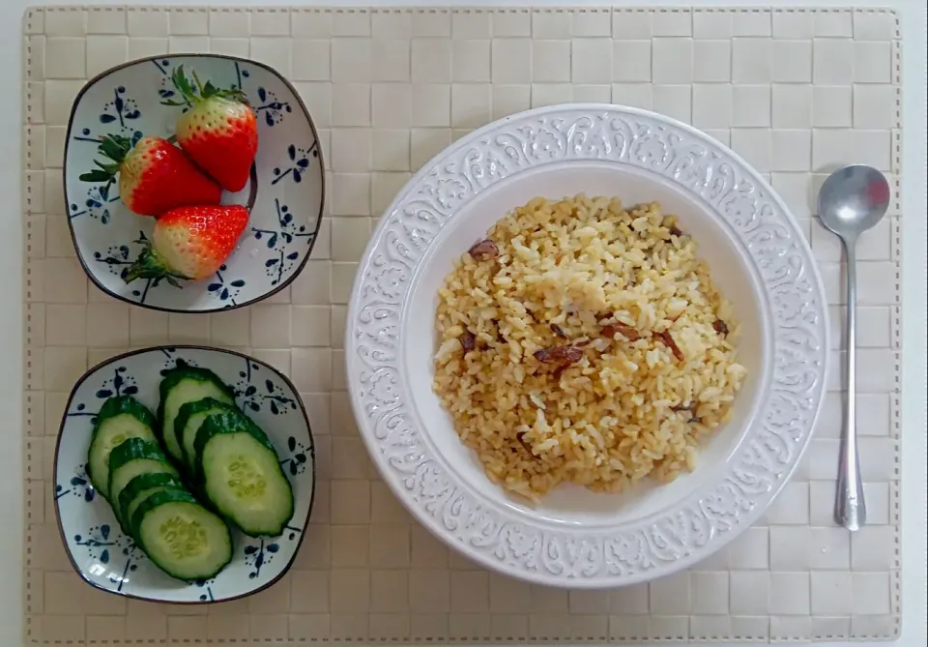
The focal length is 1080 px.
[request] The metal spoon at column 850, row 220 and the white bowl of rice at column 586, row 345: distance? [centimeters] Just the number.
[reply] 16.7
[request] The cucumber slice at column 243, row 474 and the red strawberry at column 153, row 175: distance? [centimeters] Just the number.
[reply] 15.5
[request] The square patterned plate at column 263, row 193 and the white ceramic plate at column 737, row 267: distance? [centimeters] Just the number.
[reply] 24.6
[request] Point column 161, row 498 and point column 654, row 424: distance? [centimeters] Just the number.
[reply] 24.5
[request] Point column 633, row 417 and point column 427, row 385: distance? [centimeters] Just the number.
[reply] 10.4
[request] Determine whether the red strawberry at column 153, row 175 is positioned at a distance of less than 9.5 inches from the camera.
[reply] no
